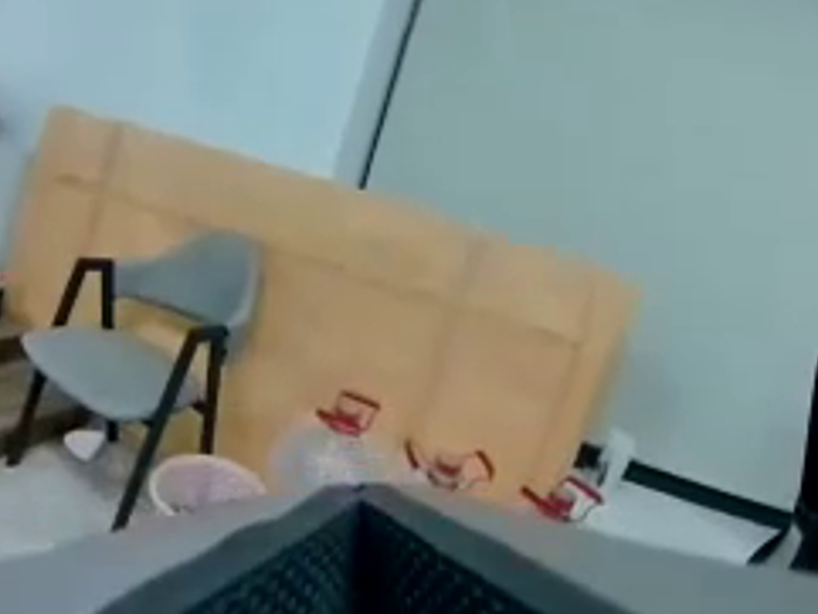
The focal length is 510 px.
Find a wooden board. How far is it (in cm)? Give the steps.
Position in the image: (351, 276)
Opposite edges: (266, 467), (347, 187)
Size in the image = sqrt((347 - 266)^2 + (467 - 187)^2) = 291 px
True size ≈ 66.2 cm
Distance = focal length * true size / size in the image = 510 * 66.2 / 291 = 116.0 cm
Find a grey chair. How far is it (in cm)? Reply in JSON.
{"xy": [110, 368], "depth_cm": 102.1}
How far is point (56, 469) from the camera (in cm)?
114.5
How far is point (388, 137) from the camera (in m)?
1.368
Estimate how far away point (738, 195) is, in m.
1.058
